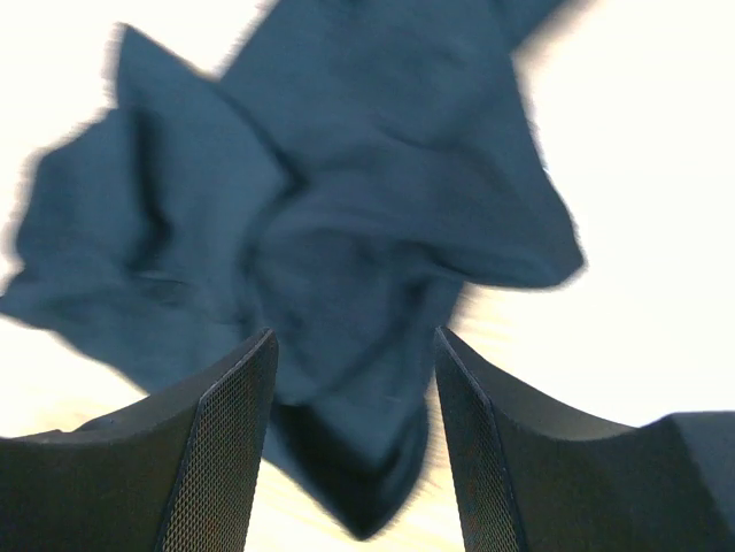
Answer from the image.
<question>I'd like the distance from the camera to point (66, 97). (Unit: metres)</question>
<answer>0.318 m.</answer>
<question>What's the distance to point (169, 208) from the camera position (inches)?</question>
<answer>11.8 in.</answer>
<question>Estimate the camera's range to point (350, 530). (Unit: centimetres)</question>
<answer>25.9 cm.</answer>
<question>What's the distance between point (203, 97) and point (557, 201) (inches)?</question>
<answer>8.6 in.</answer>
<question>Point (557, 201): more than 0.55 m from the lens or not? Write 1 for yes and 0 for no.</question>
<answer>0</answer>
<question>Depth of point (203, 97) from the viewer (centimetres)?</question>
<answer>28.2 cm.</answer>
